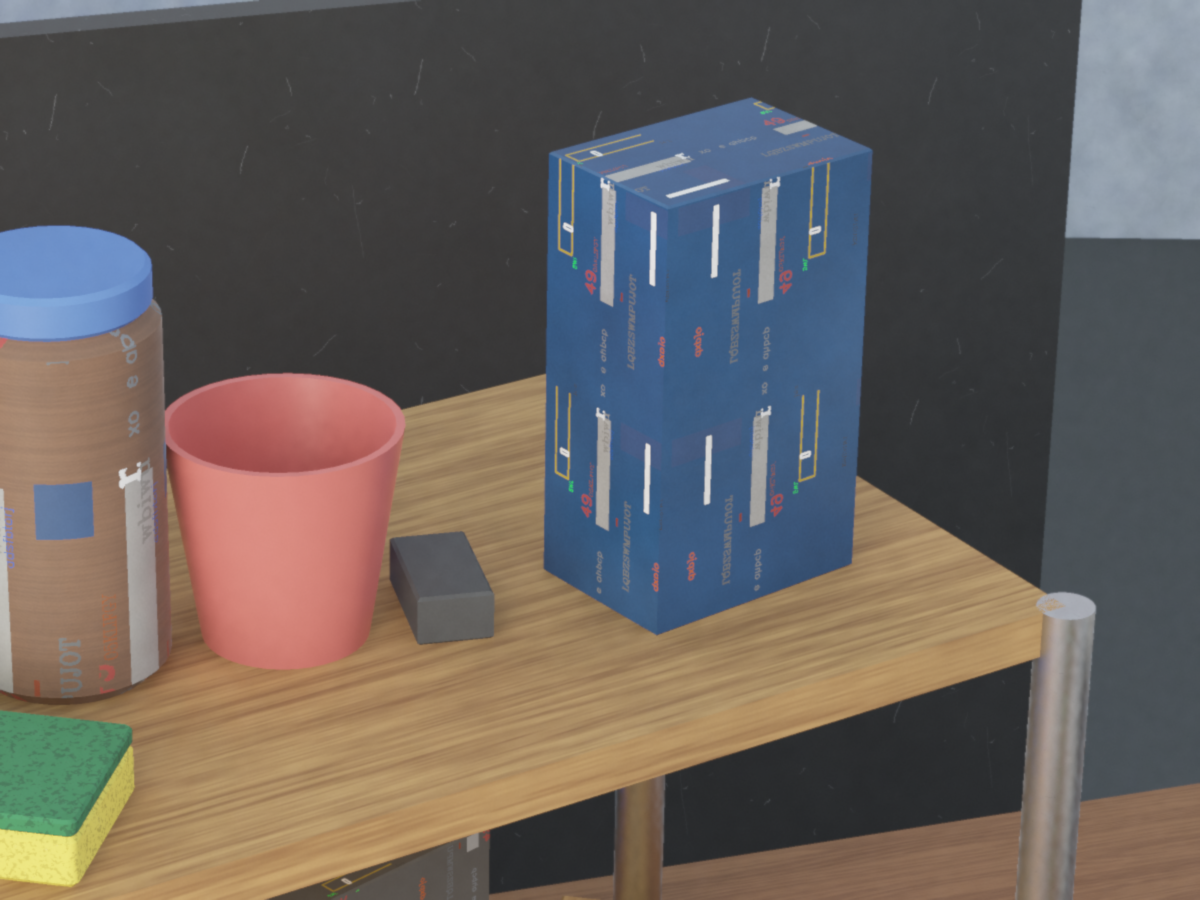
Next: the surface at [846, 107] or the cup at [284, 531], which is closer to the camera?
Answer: The cup at [284, 531]
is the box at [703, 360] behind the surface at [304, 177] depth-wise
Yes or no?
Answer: No
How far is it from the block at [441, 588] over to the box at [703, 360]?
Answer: 0.4 ft
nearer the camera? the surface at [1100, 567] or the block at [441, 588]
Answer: The block at [441, 588]
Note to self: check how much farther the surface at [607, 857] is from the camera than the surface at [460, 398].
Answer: 1.8 ft
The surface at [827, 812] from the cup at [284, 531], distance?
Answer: 2.9 ft
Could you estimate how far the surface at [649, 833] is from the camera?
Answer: 5.6 ft
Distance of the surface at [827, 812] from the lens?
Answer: 7.1 ft
